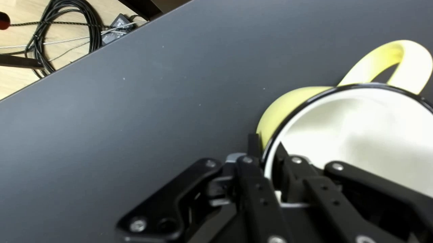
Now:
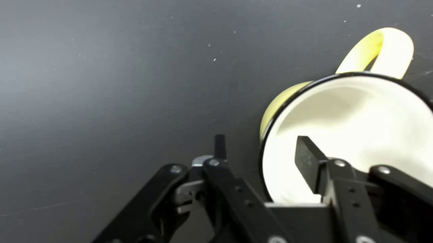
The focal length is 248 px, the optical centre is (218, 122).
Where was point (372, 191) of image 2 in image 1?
on the gripper
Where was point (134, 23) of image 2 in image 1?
hidden
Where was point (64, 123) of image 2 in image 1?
out of view
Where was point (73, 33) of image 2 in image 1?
hidden
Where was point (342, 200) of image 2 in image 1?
on the gripper
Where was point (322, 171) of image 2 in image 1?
on the gripper
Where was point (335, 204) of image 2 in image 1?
on the gripper
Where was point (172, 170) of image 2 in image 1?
on the gripper
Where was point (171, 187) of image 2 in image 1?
on the gripper
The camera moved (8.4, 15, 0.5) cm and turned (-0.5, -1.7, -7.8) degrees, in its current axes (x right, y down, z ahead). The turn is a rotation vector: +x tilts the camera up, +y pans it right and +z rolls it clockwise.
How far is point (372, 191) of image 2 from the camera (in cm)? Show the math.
Same point in image 1: it moves with the camera, so can't triangulate
Estimated depth ≈ 11.5 cm
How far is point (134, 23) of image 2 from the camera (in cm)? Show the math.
Same point in image 1: hidden, so can't triangulate
Estimated depth ≈ 21.8 cm
